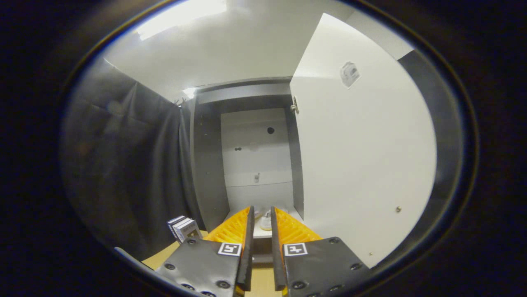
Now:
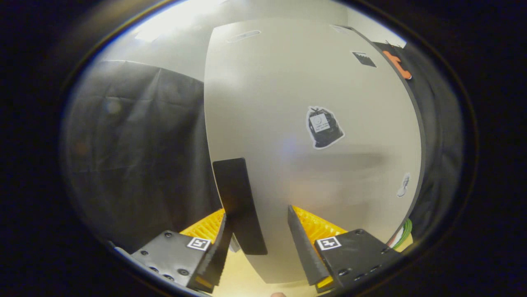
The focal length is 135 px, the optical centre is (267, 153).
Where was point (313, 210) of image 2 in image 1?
hidden
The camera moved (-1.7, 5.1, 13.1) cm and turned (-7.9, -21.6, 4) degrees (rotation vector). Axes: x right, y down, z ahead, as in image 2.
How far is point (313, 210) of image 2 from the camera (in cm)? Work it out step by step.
Same point in image 1: hidden, so can't triangulate
Depth ≈ 15.6 cm
